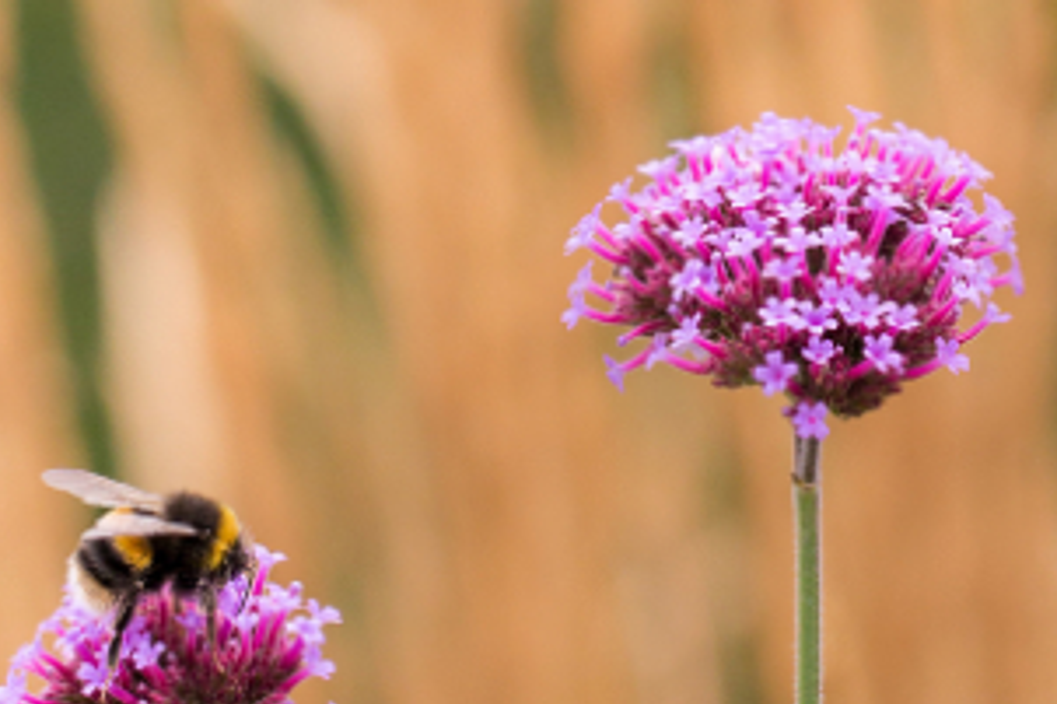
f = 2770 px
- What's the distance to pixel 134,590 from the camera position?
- Seen from the camera, pixel 134,590 lies at a depth of 23.6 centimetres.
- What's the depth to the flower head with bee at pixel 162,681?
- By my estimate, the flower head with bee at pixel 162,681 is 22.4 centimetres from the camera.
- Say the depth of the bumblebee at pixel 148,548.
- Seen from the camera, the bumblebee at pixel 148,548 lies at a depth of 23.8 centimetres.
